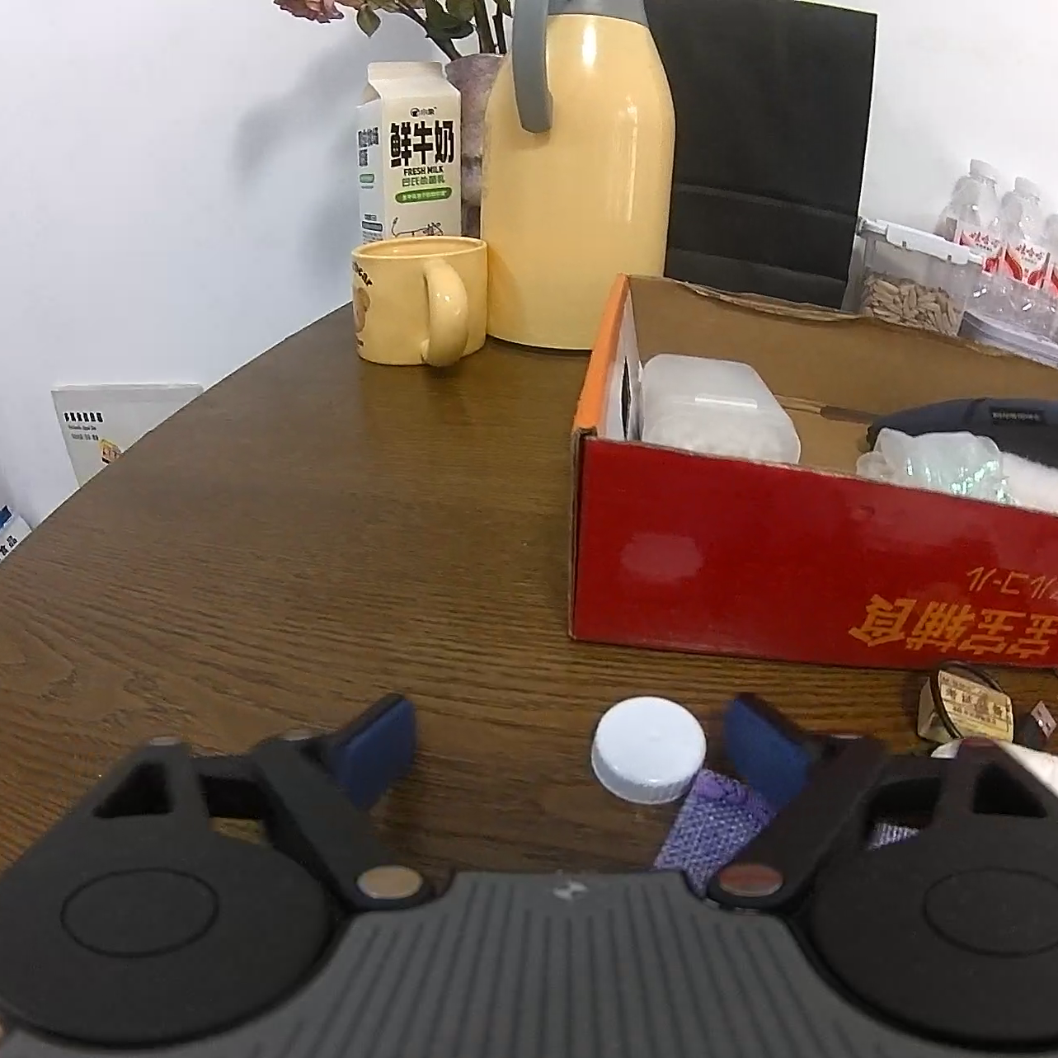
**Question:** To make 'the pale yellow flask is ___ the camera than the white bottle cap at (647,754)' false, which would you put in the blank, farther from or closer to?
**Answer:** closer to

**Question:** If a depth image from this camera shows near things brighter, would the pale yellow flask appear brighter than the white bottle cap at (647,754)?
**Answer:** no

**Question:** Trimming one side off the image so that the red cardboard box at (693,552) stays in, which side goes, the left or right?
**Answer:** left

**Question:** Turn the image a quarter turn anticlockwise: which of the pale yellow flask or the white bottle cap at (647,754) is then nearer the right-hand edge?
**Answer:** the white bottle cap

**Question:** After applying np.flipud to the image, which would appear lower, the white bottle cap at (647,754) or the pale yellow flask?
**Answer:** the pale yellow flask

